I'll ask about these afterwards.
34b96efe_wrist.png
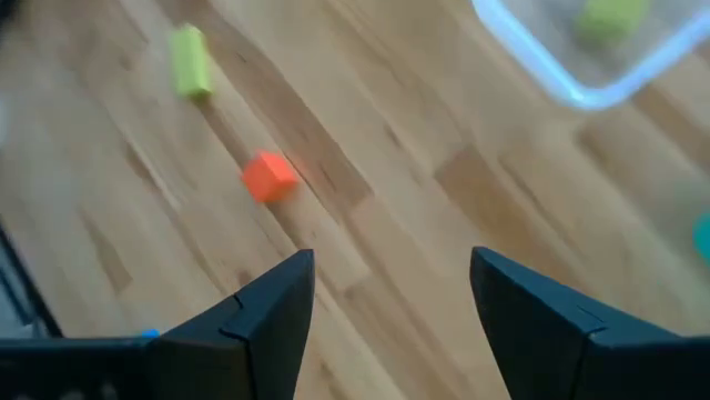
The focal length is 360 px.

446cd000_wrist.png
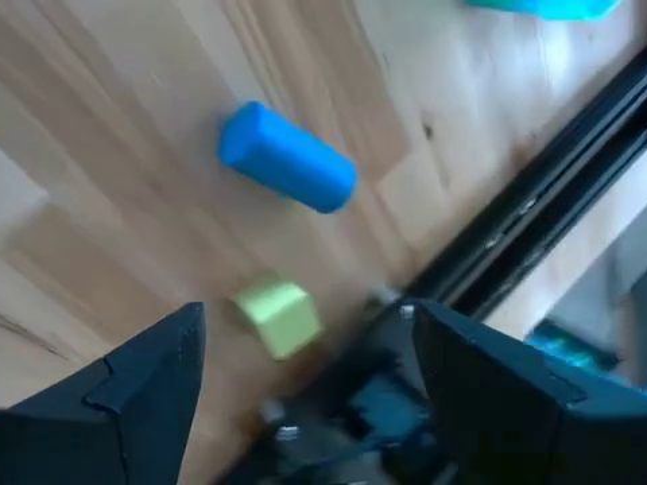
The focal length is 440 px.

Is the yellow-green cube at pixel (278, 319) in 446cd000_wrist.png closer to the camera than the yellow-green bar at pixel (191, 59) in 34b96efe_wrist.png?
yes
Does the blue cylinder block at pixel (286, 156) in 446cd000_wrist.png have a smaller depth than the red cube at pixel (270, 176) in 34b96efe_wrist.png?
yes
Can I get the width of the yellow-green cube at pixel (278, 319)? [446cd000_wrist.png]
approximately 3.3 centimetres
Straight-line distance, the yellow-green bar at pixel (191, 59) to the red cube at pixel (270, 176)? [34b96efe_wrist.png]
approximately 14.6 centimetres
